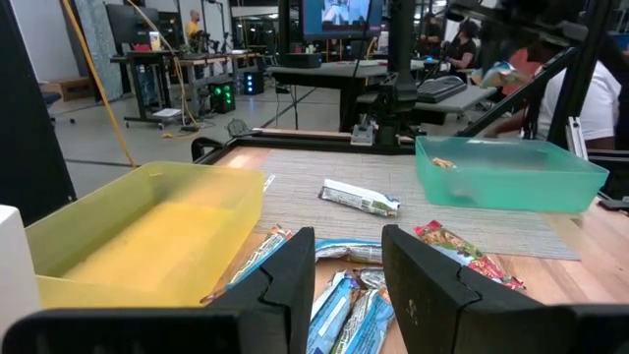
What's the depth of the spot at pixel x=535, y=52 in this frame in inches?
approx. 18.6 inches

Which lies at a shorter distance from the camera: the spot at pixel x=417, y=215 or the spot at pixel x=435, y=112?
the spot at pixel x=417, y=215

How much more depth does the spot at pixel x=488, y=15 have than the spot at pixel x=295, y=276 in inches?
approx. 14.6 inches

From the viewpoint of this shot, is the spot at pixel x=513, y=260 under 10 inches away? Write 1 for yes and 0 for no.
0

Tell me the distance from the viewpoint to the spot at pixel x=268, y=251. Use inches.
approx. 13.9 inches

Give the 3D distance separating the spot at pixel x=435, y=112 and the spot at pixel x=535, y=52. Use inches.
approx. 19.5 inches

